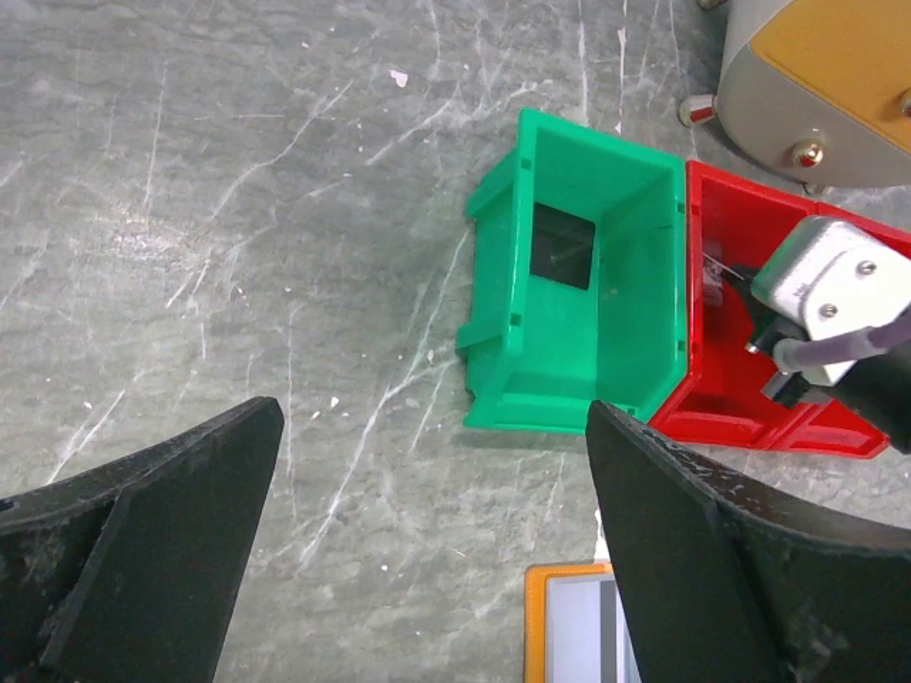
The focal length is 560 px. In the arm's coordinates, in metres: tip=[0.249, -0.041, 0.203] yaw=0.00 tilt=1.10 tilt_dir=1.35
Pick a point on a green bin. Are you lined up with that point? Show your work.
Green bin: pixel (577, 323)
Spot straight below the gripper: (333, 433)
Error right in the image ≈ 0.169 m
Error up in the image ≈ 0.079 m
Image right, in the arm's axes = (cos(yaw), sin(yaw)) = (cos(0.00), sin(0.00)) = (1.000, 0.000)
Image up, in the arm's axes = (-sin(yaw), cos(yaw)) = (0.000, 1.000)
Move = error right × image right + error up × image up = 0.169 × (1.000, 0.000) + 0.079 × (0.000, 1.000) = (0.169, 0.079) m
Target = tip + move = (0.249, -0.041) + (0.169, 0.079) = (0.418, 0.038) m
Distance to move = √(0.169² + 0.079²) = 0.187 m
Lined up (within 0.02 m)? 0.187 ≥ 0.02, so no
